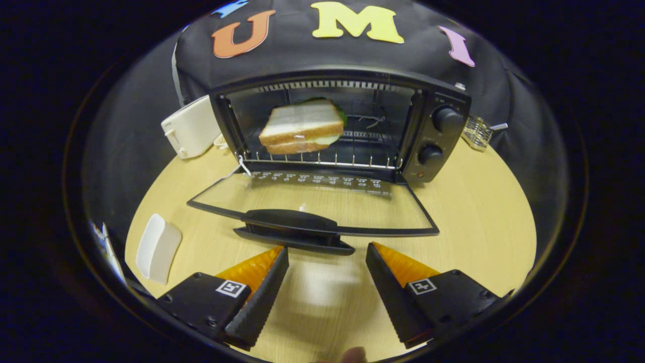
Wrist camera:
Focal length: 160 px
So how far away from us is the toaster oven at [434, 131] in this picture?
About 6.6 inches.

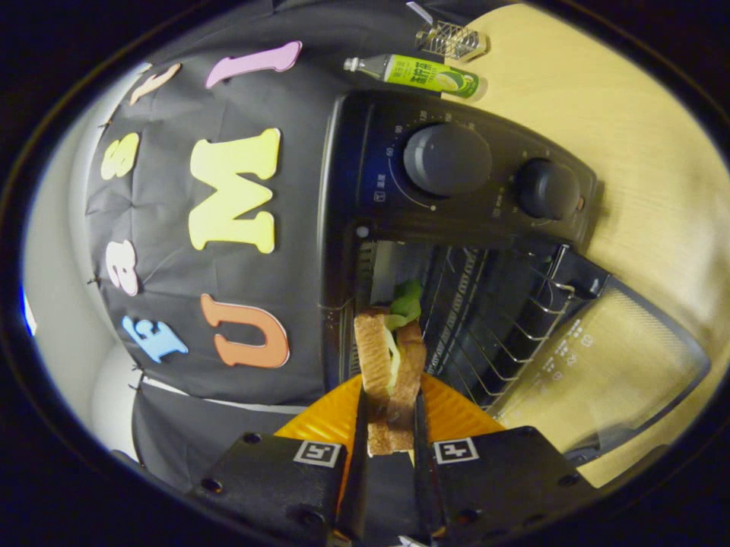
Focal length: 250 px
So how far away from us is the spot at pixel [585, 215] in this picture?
About 4.9 inches.

